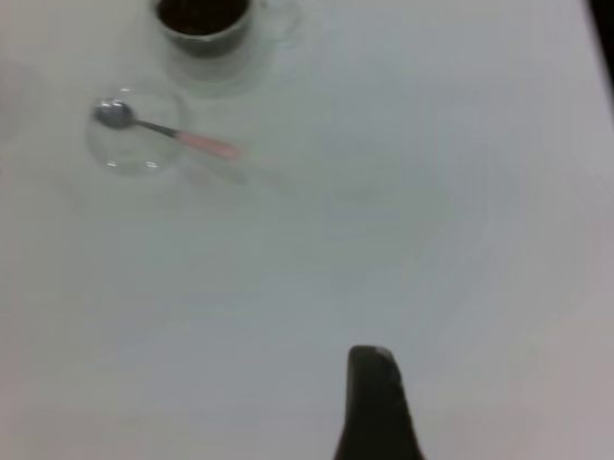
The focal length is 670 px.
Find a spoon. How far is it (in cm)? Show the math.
Location: (113, 114)
Edge pixels: (94, 108), (239, 149)
Size in the image = √((239 − 94)² + (149 − 108)²) = 151 px
Physical size ≈ 13.1 cm
Depth = focal length × physical size / size in the image = 670 × 13.1 / 151 = 58.1 cm
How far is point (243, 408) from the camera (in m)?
0.477
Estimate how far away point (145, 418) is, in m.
0.479
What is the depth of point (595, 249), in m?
0.505
